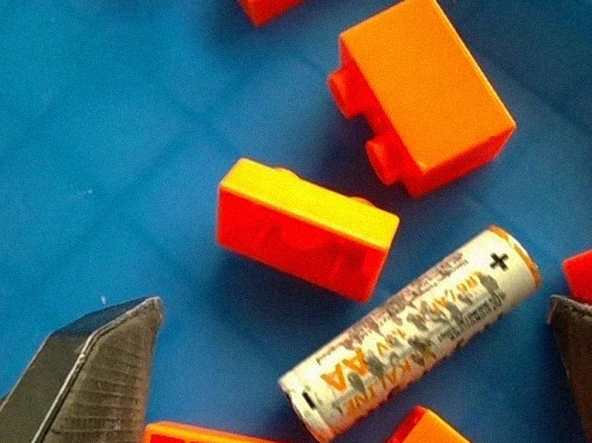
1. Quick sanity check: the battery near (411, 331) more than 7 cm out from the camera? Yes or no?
Yes.
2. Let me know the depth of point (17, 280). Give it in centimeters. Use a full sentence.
Relative to the camera, point (17, 280) sits at a depth of 12.1 cm.
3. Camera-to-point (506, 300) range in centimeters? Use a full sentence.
As far as I can tell, point (506, 300) is 10.0 cm from the camera.
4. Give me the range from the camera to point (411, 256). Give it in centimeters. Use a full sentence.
Point (411, 256) appears at a camera distance of 11.5 cm.
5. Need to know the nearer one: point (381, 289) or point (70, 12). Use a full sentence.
Of point (381, 289) and point (70, 12), the camera is closer to point (381, 289).
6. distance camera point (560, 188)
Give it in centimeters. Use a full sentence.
Seen from the camera, point (560, 188) lies at a depth of 11.7 cm.
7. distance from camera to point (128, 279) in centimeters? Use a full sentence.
Point (128, 279) sits 12.0 cm from the camera.
